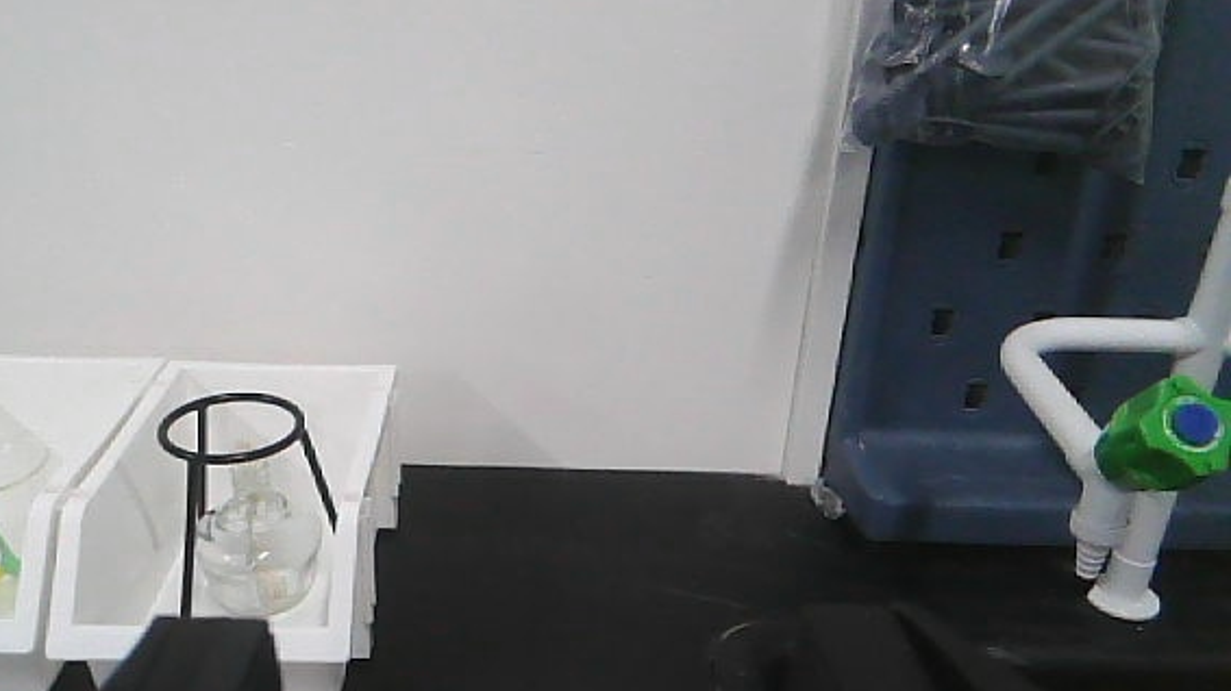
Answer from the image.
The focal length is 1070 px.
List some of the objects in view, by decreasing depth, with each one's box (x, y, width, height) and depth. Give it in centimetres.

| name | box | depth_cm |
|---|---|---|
| white pipe | [1087, 180, 144, 439] | 67.5 |
| glass vial | [196, 458, 126, 159] | 62.4 |
| black ring stand | [157, 391, 180, 226] | 57.9 |
| white pipe | [1000, 317, 205, 163] | 57.5 |
| white pipe | [1070, 472, 61, 108] | 48.0 |
| green valve knob | [1094, 376, 137, 115] | 42.2 |

